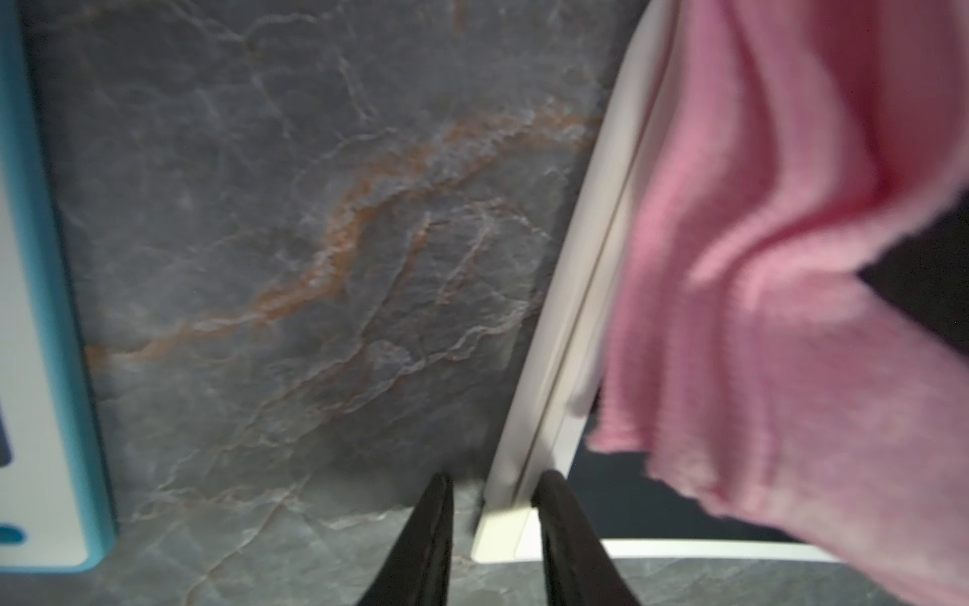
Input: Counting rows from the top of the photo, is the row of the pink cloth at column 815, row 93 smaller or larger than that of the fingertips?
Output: smaller
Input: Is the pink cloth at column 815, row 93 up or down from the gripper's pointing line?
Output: up
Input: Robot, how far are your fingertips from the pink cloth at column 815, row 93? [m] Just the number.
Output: 0.111
